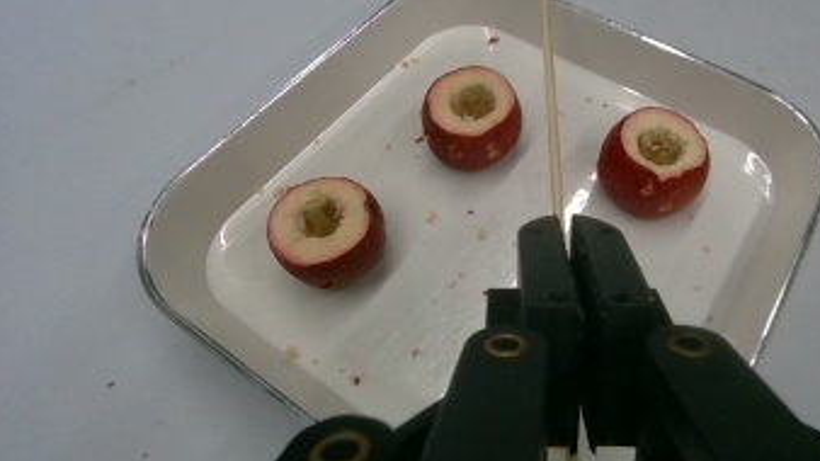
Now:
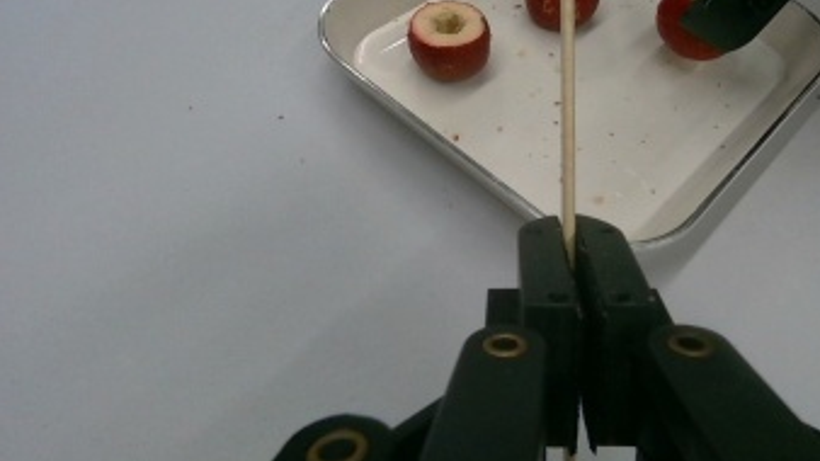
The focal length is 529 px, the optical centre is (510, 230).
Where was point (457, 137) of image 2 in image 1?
[357, 378]
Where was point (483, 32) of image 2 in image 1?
[370, 224]
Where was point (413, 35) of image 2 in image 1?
[274, 247]
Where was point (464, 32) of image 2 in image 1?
[343, 230]
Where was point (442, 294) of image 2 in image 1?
out of view
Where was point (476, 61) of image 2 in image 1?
[367, 260]
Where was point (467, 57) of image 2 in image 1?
[351, 265]
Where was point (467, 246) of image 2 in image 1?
out of view
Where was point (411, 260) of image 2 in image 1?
out of view
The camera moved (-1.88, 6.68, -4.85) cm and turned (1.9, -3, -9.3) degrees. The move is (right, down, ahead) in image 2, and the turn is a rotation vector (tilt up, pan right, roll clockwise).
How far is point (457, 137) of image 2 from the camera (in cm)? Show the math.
Match in image 1: (357, 378)
Lens distortion: small
Without the rotation = (357, 378) rotated by (-1.9, 3, 9.3) degrees = (362, 370)
Parallax in y = 370 - 137 = 233 px
Pixels from centre = 370 - 230 = 140 px
Depth = (focal length * move down - pixels from centre * move ahead) / parallax = (529 * 6.68 - 140 * (-4.85)) / 233 = (3533.72 - (-679)) / 233 = 4212.72 / 233 = 18.1 cm
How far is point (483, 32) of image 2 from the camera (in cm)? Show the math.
Match in image 1: (370, 224)
Lens distortion: small
Without the rotation = (370, 224) rotated by (-1.9, 3, 9.3) degrees = (401, 221)
Parallax in y = 221 - 32 = 189 px
Pixels from centre = 221 - 230 = -9 px
Depth = (focal length * move down - pixels from centre * move ahead) / parallax = (529 * 6.68 - (-9) * (-4.85)) / 189 = (3533.72 - 43.65) / 189 = 3490.07 / 189 = 18.5 cm
